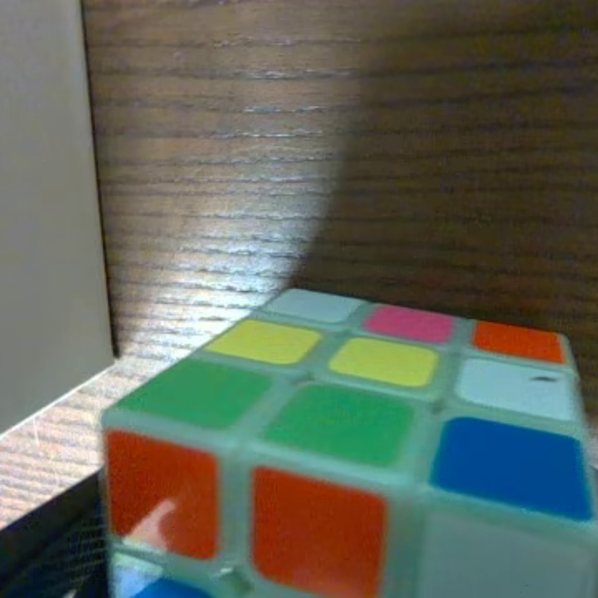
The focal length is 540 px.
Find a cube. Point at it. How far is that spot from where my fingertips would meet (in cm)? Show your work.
Where the fingertips would meet: at (354, 494), depth ≈ 9.5 cm
Cube: at (348, 459), depth ≈ 5.9 cm
Forward = object depth - fingertip depth = 5.9 - 9.5 = -3.6 cm
Right of the fingertips ≈ -0.1 cm
Down from the fingertips ≈ -1.7 cm
Distance = sqrt(forward^2 + right^2 + down^2) = sqrt((-3.6)^2 + (-0.1)^2 + (-1.7)^2) = 4.0 cm
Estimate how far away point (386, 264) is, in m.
0.11
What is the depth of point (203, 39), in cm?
10.2
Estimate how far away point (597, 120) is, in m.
0.09
